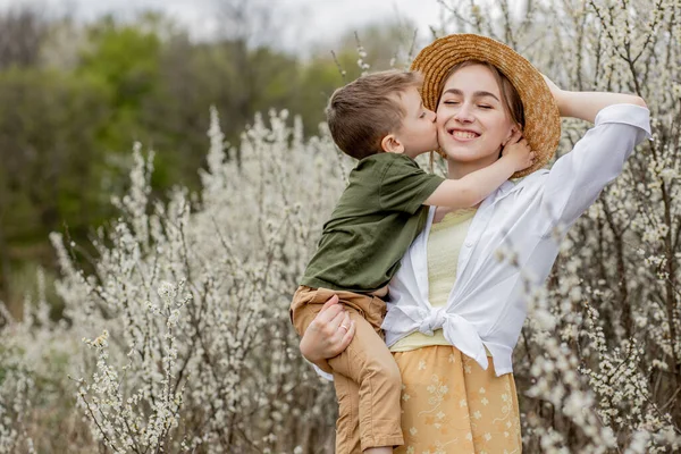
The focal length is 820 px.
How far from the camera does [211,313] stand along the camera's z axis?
3971 mm

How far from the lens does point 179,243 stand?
13.8 feet

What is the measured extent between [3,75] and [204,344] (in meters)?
15.8

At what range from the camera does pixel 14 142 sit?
1666 cm

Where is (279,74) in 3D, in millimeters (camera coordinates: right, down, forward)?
(-1601, -4026, 21500)

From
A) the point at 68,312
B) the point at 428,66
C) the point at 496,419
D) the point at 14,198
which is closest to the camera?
the point at 496,419

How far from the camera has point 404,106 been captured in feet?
7.79

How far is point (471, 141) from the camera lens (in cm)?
227

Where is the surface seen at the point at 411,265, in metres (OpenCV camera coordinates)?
(0.19, 0.10, 2.20)

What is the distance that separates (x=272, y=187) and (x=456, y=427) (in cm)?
392

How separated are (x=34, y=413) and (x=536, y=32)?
13.2ft

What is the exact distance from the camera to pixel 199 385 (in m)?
3.83

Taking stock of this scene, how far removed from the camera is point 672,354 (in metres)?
3.21

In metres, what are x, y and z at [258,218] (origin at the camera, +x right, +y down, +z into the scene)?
(-0.52, -0.05, 5.17)

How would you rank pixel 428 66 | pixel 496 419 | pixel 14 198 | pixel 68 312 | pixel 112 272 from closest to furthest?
pixel 496 419, pixel 428 66, pixel 112 272, pixel 68 312, pixel 14 198

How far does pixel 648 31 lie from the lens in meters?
2.91

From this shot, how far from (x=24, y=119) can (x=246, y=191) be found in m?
12.2

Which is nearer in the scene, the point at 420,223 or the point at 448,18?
the point at 420,223

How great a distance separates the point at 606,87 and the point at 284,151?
259cm

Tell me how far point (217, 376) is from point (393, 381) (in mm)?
2028

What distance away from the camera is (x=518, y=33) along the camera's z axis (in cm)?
387

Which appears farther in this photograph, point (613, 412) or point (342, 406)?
point (613, 412)
